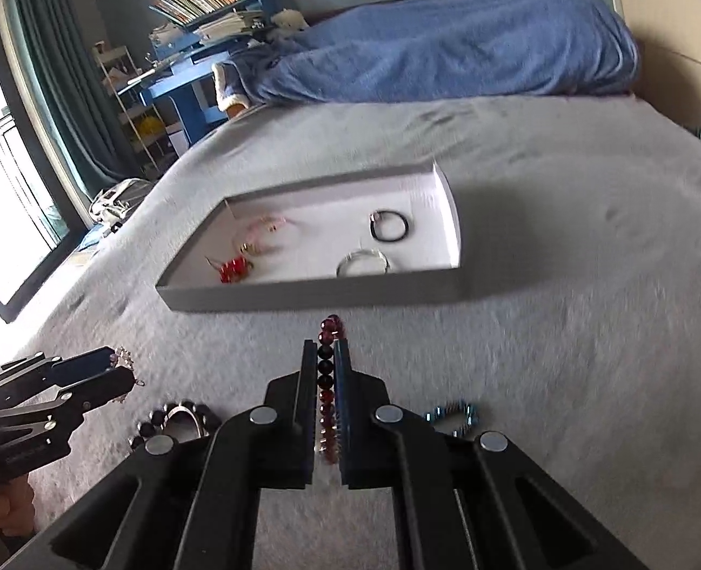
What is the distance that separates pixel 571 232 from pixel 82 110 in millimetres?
2247

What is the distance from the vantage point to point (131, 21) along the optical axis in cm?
128.5

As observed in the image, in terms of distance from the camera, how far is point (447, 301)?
25.6 cm

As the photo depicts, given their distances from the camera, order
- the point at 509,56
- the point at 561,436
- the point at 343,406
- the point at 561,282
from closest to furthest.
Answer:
the point at 343,406 → the point at 561,436 → the point at 561,282 → the point at 509,56

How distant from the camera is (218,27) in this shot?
96.5 centimetres

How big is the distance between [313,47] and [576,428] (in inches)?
52.82

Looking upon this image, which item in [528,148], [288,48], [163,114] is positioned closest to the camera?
[528,148]

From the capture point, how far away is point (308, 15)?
129.2 centimetres

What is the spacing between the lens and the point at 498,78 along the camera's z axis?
2.340ft

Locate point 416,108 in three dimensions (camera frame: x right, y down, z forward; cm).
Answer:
(16.6, -41.6, 70.3)

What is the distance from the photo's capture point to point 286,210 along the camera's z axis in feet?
1.396

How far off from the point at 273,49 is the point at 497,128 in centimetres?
101.1

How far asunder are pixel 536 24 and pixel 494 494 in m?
1.075

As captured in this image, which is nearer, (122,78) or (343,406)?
(343,406)

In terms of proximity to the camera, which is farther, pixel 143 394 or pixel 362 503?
pixel 143 394

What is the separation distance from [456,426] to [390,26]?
1192mm

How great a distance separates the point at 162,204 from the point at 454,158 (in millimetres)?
532

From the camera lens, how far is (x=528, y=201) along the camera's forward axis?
33.7cm

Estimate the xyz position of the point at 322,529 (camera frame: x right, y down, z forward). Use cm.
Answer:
(-1.2, 13.7, 14.9)

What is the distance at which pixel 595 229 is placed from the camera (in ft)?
0.907

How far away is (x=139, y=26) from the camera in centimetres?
132.1

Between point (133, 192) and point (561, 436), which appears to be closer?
point (561, 436)

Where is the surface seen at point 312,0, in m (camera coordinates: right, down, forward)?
(-0.161, -1.468, 1.249)
